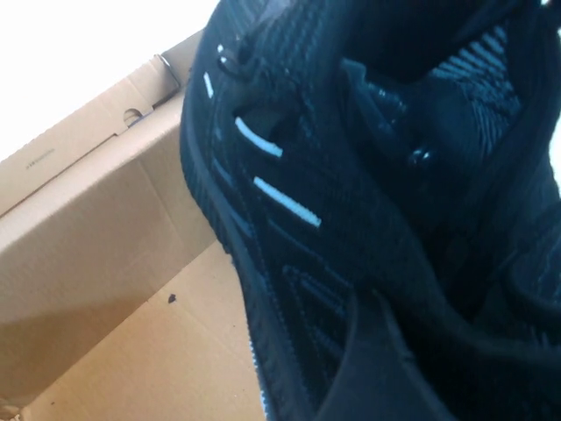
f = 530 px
[INFO] closest between the surface at (116, 109) and the surface at (62, 315): the surface at (62, 315)
[INFO] the surface at (132, 159) depth (from camera): 35 centimetres
[INFO] the surface at (190, 310) depth estimate: 41 centimetres
